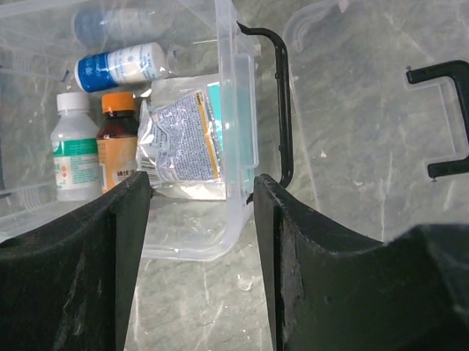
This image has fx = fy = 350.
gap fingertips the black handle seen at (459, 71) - 0.203 meters
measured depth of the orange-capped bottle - 0.296 meters
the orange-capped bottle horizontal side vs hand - left
